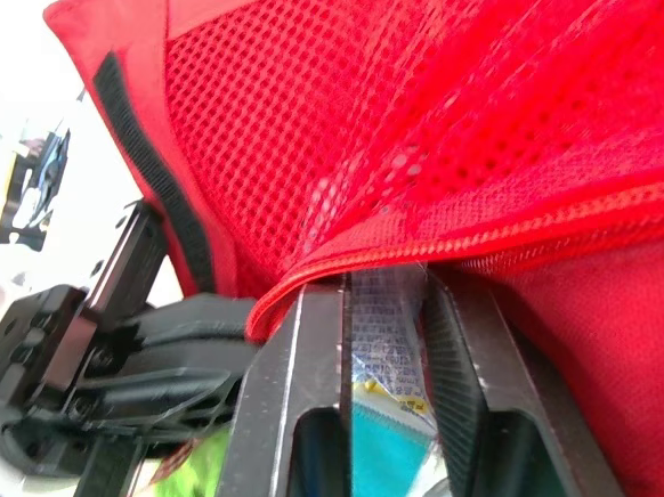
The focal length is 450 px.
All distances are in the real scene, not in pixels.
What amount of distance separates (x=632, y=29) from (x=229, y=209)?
0.109m

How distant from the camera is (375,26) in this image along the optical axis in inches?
4.40

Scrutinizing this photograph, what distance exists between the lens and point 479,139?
8.5 centimetres

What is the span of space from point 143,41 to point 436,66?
110 mm

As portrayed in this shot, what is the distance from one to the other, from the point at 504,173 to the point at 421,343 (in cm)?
3.6

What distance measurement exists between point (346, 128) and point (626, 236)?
70mm

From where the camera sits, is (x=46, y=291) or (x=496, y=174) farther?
(x=46, y=291)

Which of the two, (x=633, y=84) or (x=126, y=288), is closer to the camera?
(x=633, y=84)

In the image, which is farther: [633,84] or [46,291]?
[46,291]

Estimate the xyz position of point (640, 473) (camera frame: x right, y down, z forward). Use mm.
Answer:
(44, 32, 63)

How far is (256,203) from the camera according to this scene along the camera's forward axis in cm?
13.6

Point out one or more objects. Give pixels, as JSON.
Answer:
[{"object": "clear small packet", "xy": [387, 325]}]

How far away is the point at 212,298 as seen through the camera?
116 millimetres

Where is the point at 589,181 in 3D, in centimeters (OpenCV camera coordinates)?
(3.8, -1.0, 6.5)

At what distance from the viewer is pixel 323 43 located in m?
0.123

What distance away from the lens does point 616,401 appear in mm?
66

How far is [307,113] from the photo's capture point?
126mm

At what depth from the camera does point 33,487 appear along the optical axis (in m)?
0.127
